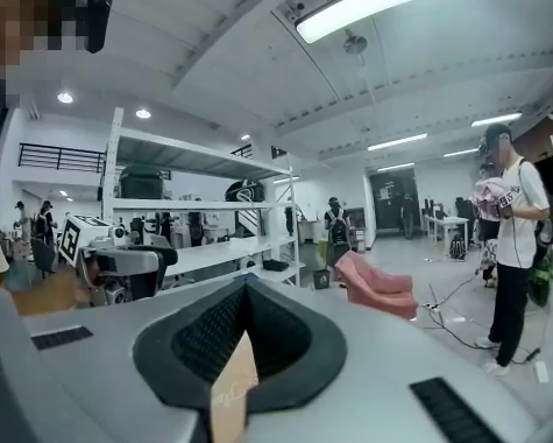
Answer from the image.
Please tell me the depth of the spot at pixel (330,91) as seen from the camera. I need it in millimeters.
About 2047 millimeters.

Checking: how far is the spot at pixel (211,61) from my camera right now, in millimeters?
About 1086 millimeters.

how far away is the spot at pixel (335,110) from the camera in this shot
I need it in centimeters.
About 234.7 centimeters.

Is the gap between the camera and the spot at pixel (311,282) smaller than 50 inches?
No.

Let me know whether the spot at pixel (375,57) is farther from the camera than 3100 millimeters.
No.

